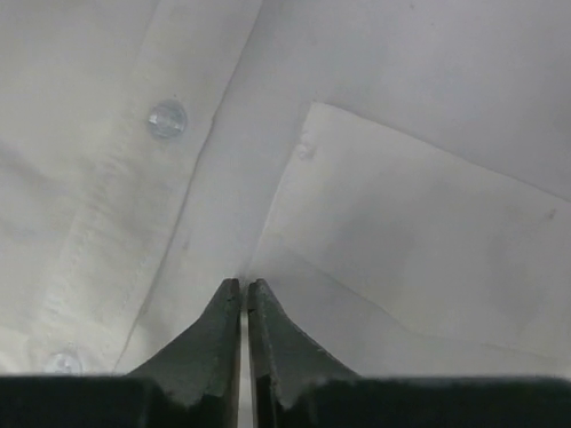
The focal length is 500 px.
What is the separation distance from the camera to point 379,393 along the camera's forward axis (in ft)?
0.110

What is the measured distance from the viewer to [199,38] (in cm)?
15.3

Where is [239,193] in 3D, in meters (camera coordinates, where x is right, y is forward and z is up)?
(-0.014, 0.152, 0.006)

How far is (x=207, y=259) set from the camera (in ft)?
0.497

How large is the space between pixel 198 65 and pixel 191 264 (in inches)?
2.43

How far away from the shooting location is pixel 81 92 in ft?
0.501

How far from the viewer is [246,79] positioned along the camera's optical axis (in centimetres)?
15.3

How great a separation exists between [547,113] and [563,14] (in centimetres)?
3.1

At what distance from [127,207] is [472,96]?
11.1 cm

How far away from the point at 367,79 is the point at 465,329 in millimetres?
82

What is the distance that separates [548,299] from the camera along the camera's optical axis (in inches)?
6.12

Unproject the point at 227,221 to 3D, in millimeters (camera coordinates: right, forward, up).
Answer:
(-18, 152, -2)

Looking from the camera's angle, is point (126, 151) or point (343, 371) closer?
point (343, 371)

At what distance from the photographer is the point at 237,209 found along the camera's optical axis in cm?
15.2

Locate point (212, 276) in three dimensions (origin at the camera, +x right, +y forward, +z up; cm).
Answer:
(-2.3, 15.2, -1.9)

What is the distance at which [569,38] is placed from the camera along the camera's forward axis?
160mm

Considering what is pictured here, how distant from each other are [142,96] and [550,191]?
0.129 m

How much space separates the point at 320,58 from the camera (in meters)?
0.155

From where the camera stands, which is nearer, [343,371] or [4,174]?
[343,371]

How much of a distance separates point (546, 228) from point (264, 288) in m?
0.089

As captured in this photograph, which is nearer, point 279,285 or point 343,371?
point 343,371
